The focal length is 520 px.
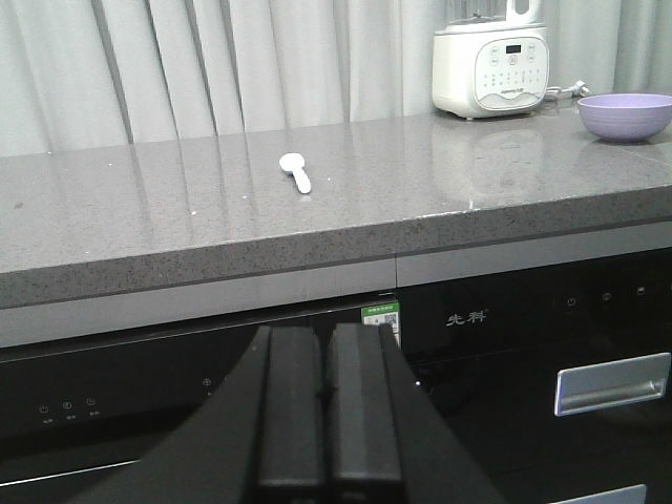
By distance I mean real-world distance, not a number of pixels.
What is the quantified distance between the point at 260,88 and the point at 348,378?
108.4cm

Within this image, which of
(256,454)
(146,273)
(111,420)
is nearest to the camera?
(256,454)

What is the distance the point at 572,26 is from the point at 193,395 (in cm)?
112.6

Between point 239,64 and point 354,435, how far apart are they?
1.09m

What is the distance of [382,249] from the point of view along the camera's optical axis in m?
0.58

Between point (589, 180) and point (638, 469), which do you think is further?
point (638, 469)

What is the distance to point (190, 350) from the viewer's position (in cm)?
58.7

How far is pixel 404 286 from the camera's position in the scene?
615mm

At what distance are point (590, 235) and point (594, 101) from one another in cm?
32.6

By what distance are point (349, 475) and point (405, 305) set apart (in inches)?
21.92

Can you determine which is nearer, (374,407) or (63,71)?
(374,407)

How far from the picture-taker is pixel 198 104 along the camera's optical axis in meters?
1.11

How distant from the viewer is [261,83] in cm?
111.2

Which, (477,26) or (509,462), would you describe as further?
(477,26)

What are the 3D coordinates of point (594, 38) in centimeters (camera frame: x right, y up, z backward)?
(61.2, 44.4, -118.6)

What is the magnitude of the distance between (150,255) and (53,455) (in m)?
0.27

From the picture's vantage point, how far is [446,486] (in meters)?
0.07

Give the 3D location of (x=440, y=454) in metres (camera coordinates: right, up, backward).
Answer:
(0.017, -0.032, -0.076)

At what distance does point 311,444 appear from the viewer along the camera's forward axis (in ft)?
0.27

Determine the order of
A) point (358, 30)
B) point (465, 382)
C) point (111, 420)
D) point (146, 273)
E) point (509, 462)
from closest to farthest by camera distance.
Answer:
point (146, 273) → point (111, 420) → point (465, 382) → point (509, 462) → point (358, 30)

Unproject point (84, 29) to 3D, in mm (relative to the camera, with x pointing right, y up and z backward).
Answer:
(-473, 401, -1026)

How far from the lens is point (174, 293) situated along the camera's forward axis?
57.0 cm

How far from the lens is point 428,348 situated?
645mm
